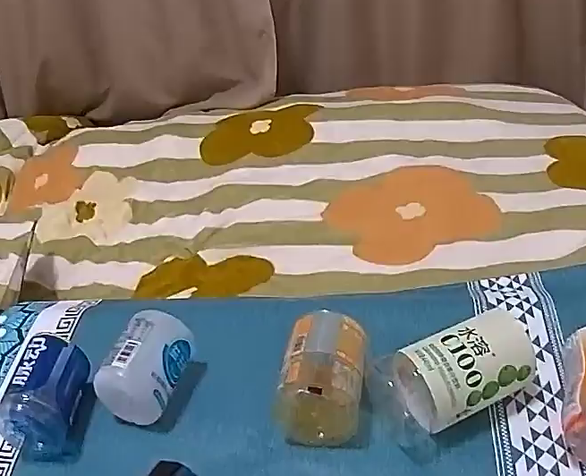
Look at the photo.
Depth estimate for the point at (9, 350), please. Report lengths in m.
approx. 0.524 meters

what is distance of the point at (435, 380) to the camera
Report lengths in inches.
approx. 13.0 inches

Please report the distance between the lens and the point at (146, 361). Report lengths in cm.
approx. 39.8 centimeters

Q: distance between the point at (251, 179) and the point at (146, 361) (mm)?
approx. 717 millimeters

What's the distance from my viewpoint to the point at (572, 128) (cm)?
approx. 109.2 centimeters

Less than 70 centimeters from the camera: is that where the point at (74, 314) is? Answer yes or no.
yes

